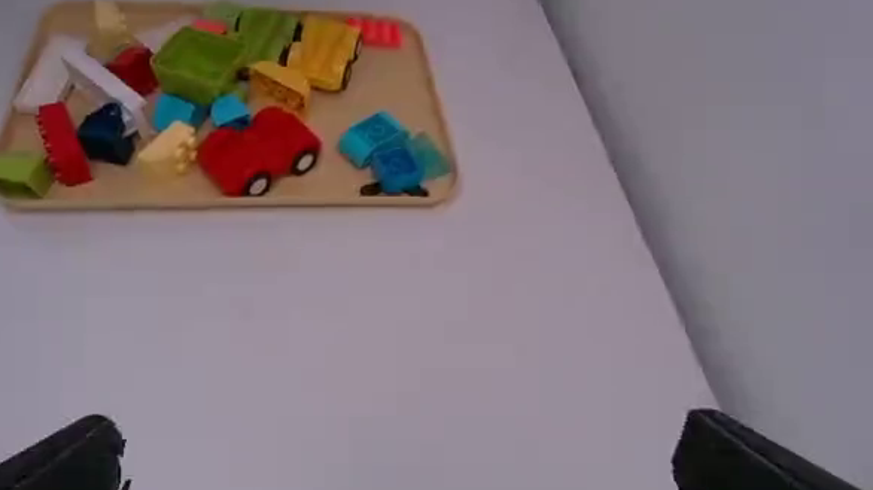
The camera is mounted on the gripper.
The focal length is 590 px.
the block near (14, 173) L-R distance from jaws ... 11 in to the left
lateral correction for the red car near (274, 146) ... Left
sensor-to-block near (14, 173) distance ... 17 in
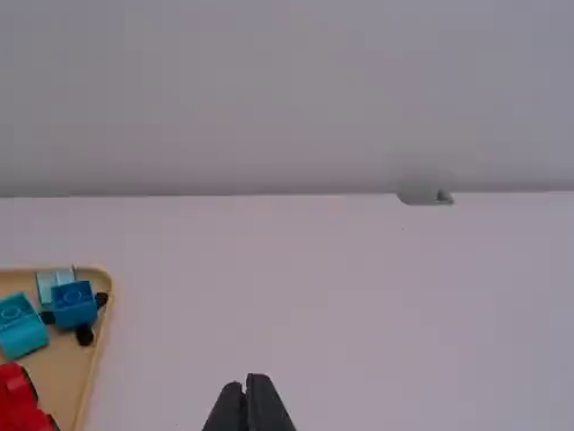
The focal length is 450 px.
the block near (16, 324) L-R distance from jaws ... 7 in to the left
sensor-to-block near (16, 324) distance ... 13 in
